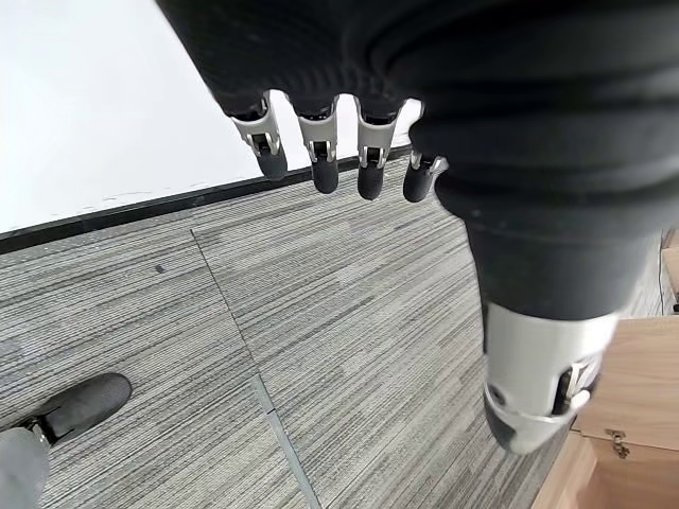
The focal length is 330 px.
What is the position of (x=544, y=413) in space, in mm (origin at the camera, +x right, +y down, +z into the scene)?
(45, 32, 77)

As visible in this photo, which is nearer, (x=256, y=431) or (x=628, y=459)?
(x=256, y=431)

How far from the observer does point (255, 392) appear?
2.052 ft

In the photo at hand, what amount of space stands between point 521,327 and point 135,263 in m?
0.62

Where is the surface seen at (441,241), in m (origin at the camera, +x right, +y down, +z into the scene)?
(0.287, -0.099, 1.019)

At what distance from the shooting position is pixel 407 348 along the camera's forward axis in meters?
0.86

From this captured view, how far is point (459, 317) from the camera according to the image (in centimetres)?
101.1

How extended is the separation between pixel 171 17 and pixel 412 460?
92.0 centimetres

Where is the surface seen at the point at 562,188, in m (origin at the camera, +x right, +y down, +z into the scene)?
(0.031, -0.012, 0.049)

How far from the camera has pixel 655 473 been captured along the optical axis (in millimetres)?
1075

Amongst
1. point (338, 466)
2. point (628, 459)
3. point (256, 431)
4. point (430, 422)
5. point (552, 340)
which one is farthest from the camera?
point (628, 459)

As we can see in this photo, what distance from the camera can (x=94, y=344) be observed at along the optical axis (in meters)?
0.51

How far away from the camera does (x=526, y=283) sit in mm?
61

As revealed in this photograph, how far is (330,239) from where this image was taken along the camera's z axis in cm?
77.8

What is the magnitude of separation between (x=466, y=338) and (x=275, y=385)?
61.8cm

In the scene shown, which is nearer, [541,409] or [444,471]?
[541,409]

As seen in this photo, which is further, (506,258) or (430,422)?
(430,422)

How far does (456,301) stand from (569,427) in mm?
748

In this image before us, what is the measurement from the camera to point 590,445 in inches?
47.53

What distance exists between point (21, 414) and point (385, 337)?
0.66m

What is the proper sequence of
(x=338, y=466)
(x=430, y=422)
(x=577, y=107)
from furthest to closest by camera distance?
1. (x=430, y=422)
2. (x=338, y=466)
3. (x=577, y=107)

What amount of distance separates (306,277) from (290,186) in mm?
205

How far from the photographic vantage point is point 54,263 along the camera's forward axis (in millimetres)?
499
